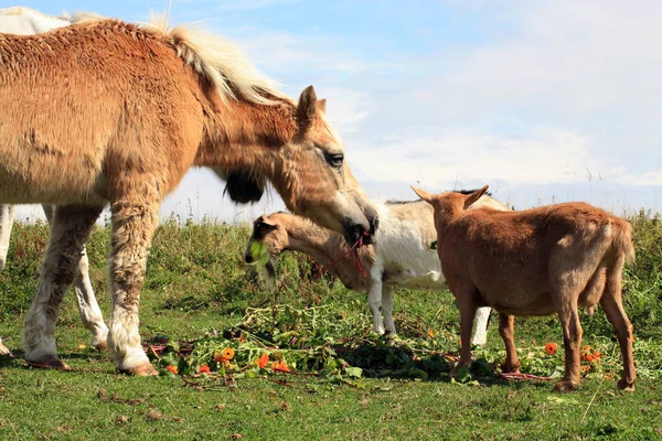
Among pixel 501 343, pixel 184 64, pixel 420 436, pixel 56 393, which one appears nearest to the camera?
pixel 420 436

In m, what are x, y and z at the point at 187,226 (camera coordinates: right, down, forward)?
(-2.68, 0.11, 14.46)

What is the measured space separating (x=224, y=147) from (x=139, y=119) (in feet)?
2.88

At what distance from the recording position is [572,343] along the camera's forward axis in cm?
600

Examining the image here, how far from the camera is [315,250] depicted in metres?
10.9

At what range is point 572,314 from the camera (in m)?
5.96

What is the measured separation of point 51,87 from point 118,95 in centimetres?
50

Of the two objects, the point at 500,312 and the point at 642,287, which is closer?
the point at 500,312

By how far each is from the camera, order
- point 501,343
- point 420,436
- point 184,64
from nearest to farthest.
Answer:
point 420,436, point 184,64, point 501,343

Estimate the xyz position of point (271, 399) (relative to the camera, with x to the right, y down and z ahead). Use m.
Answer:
(-0.41, 1.26, 5.45)

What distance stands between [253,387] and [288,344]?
1544mm

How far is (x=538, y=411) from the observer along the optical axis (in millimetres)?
5164

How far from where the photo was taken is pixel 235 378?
19.9 feet

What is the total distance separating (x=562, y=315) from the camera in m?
6.00

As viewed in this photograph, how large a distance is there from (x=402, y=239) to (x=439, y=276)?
696mm

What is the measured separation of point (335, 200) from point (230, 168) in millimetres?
980

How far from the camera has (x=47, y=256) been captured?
22.6 ft

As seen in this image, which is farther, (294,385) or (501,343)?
(501,343)

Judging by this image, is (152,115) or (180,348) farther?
(180,348)

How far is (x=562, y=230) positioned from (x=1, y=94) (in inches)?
173

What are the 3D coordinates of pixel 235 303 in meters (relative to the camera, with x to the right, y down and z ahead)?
(-1.37, 1.19, 11.12)

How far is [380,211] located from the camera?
10.9 metres

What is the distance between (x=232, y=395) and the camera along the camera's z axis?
18.1 ft
